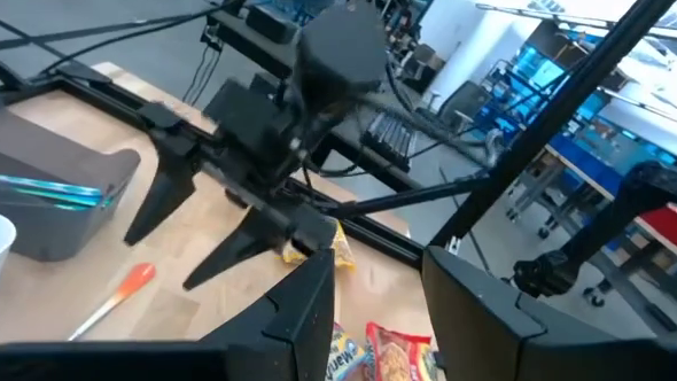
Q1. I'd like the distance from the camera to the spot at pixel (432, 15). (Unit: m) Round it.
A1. Around 4.9m.

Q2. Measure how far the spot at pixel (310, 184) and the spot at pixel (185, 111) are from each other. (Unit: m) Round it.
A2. Around 0.3m.

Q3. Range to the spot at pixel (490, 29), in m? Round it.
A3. Around 4.7m.

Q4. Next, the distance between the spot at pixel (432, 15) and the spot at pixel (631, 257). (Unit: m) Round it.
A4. Around 3.7m.

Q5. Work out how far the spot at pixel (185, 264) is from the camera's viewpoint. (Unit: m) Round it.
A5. Around 0.5m.

